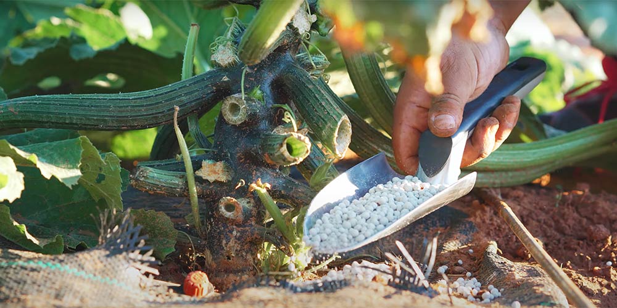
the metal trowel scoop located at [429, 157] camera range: 78 cm
